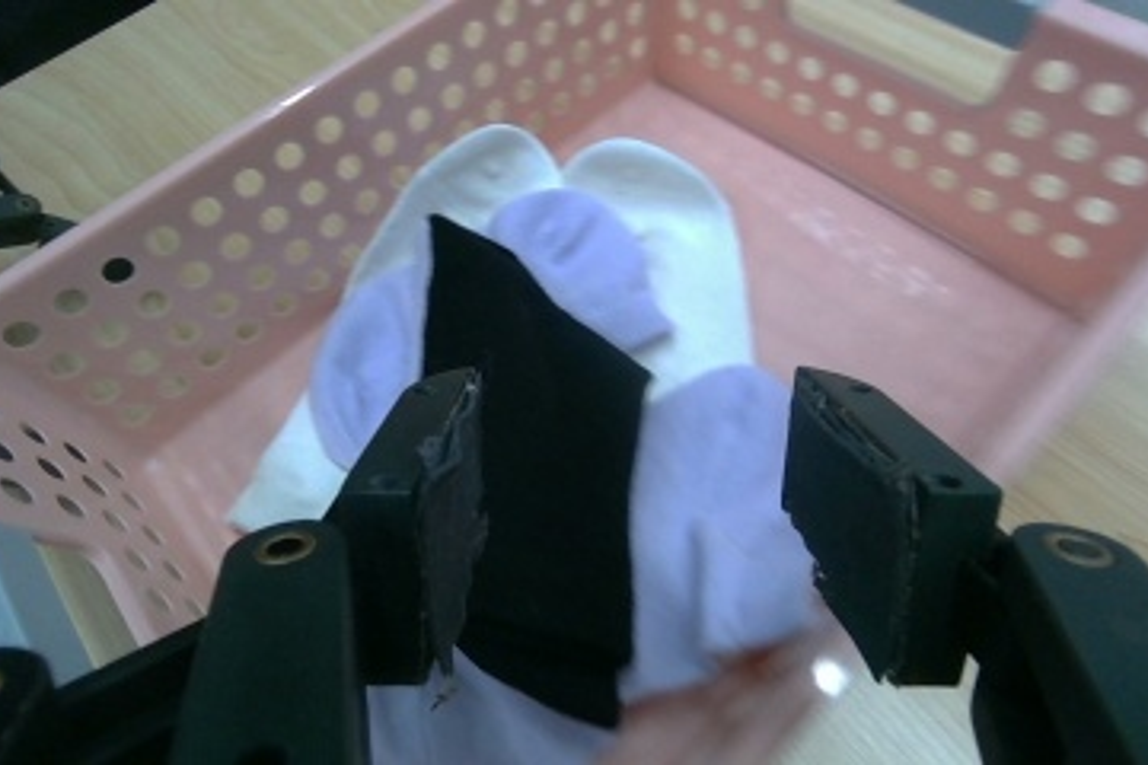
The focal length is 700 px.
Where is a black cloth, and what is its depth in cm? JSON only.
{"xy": [546, 639], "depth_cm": 15.7}
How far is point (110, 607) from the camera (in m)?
0.181
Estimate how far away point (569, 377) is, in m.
0.198
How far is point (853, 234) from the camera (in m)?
0.257
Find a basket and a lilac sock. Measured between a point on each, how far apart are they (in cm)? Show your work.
Basket: at (967, 231), depth ≈ 24.2 cm
Lilac sock: at (575, 247), depth ≈ 25.0 cm
Difference in the image plane ≈ 13.8 cm
Depth difference = 25.0 − 24.2 = 0.8 cm
Straight-line distance = √(difference in the image plane² + depth difference²) = √(13.8² + 0.8²) = 13.8 cm
